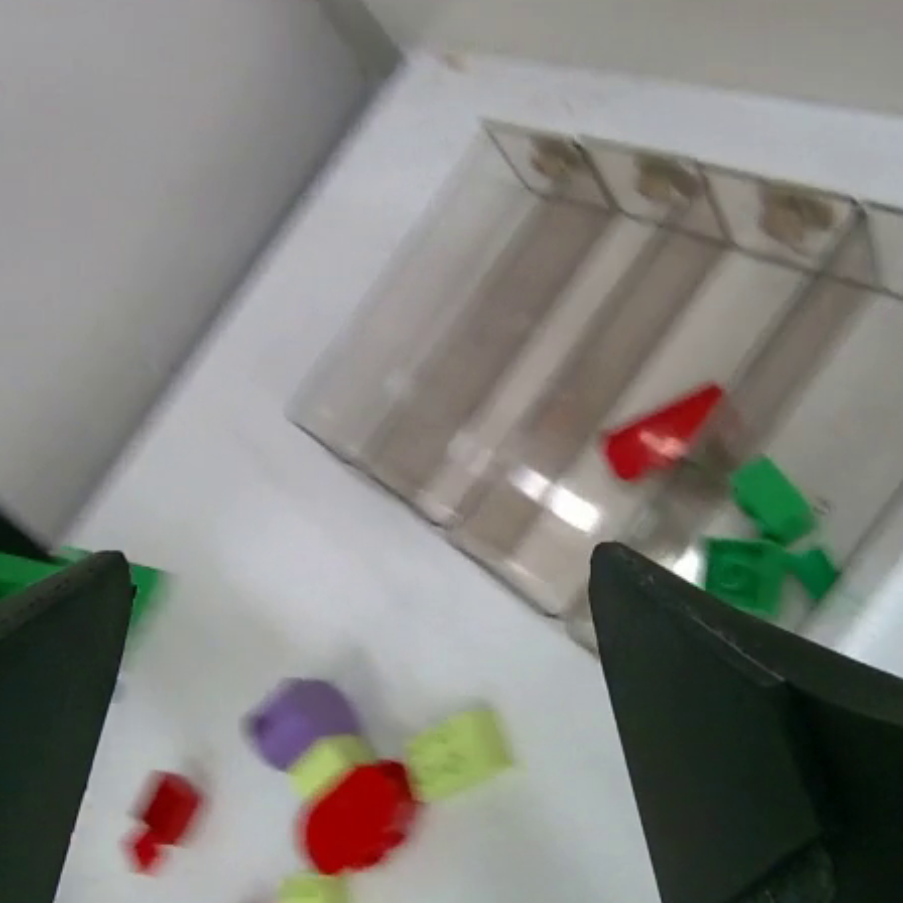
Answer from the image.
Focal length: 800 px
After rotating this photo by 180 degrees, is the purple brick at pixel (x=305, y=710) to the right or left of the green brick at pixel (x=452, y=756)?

right

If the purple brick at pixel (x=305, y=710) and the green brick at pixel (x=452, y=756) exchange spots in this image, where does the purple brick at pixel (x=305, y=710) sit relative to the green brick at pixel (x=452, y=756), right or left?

right

